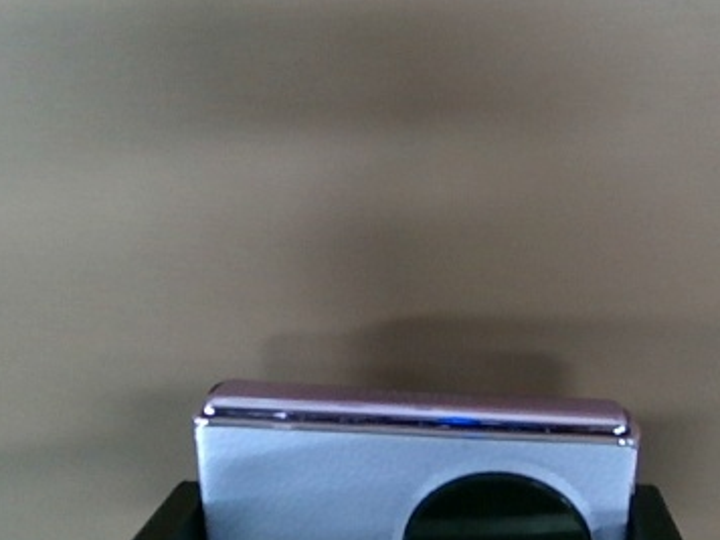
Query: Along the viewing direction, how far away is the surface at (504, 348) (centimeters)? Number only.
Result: 15.7
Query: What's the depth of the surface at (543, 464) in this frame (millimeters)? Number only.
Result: 128
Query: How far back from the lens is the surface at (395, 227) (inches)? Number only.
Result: 5.9
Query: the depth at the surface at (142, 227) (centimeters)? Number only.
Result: 15.6
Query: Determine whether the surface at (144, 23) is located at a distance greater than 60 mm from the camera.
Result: Yes
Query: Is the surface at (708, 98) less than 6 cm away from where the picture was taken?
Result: No
